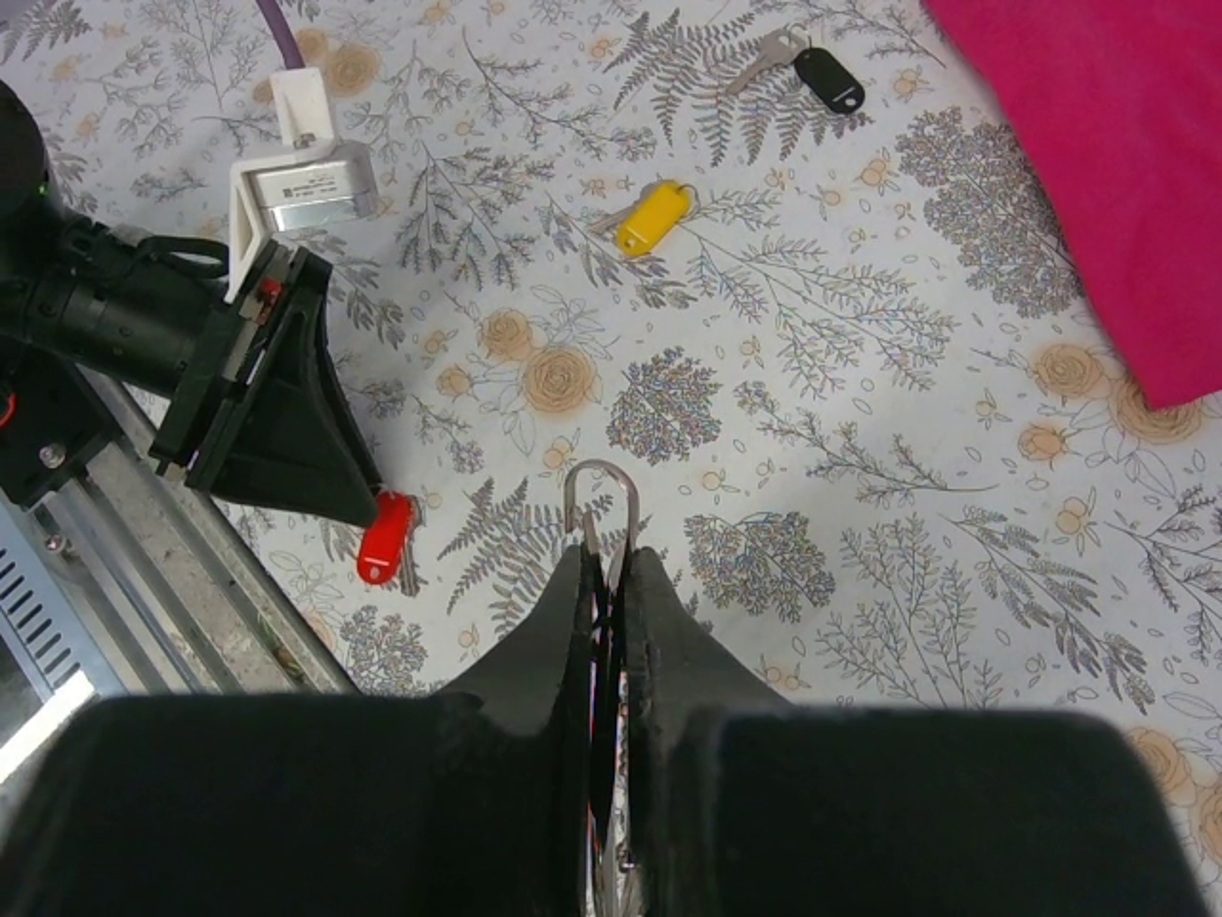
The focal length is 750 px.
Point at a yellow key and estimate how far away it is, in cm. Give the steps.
Position in the image: (669, 205)
Endpoints: (623, 251), (684, 185)
Size in pixels = sqrt((684 - 623)^2 + (251 - 185)^2) = 90 px
Actual size: about 4.9 cm
Depth = focal length * actual size / size in pixels = 750 * 4.9 / 90 = 40.8 cm
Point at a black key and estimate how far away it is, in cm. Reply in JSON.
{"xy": [821, 71], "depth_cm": 41.4}
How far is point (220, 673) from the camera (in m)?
0.384
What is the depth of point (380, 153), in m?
0.452
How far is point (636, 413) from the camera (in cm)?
38.4
